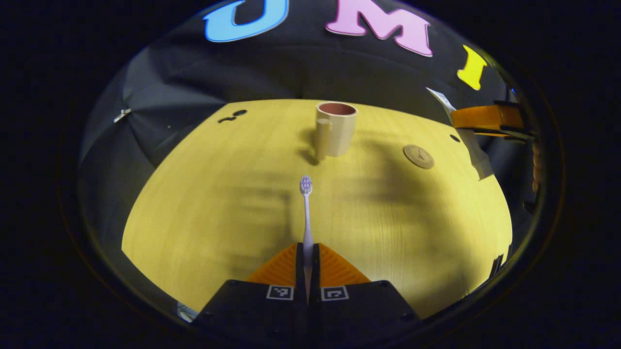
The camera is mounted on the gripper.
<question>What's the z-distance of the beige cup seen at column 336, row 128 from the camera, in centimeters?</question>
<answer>26.6 cm</answer>
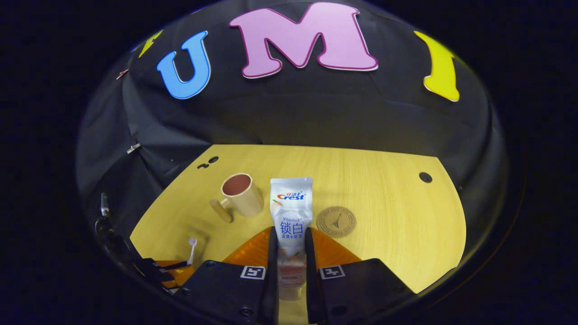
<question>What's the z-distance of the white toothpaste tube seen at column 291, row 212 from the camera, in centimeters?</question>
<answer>13.1 cm</answer>
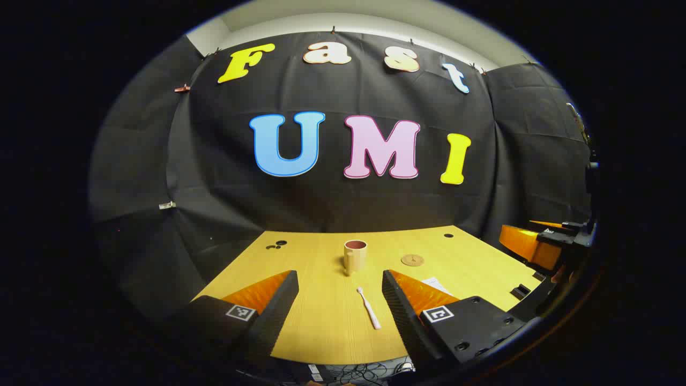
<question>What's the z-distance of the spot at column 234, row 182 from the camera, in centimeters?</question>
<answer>71.5 cm</answer>
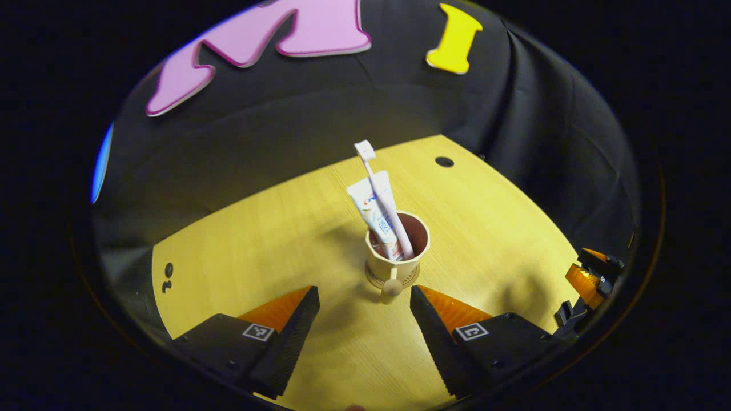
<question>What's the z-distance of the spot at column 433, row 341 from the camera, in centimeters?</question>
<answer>7.5 cm</answer>
